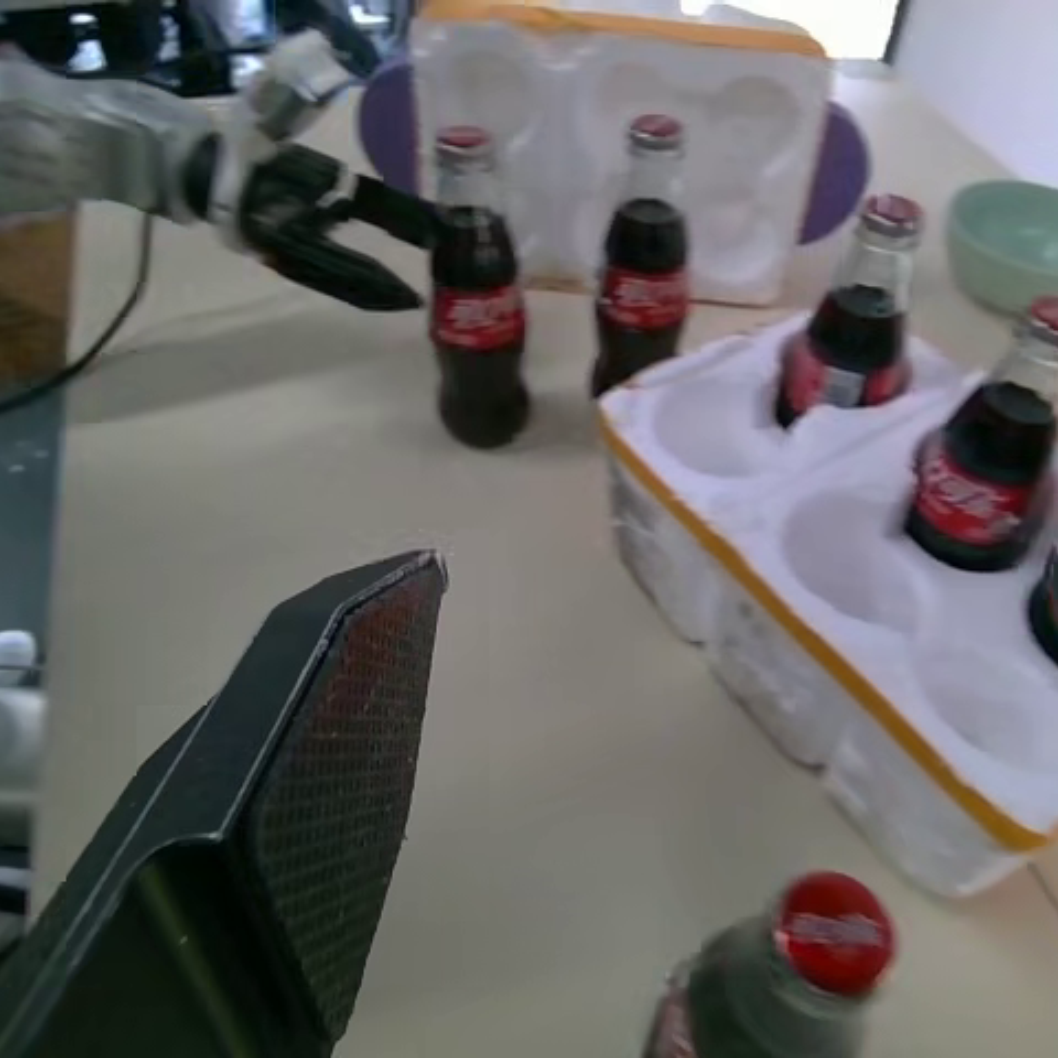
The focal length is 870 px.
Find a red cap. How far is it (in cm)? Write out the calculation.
Pixel: (834, 931)
Edges: (781, 899), (887, 966)
Span in the image = sqrt((887 - 781)^2 + (966 - 899)^2) = 125 px
True span: about 2.4 cm
Distance from the camera = focal length * true span / span in the image = 870 * 2.4 / 125 = 16.7 cm
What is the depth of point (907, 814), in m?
0.330
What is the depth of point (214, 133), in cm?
44.6
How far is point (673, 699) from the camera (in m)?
0.411
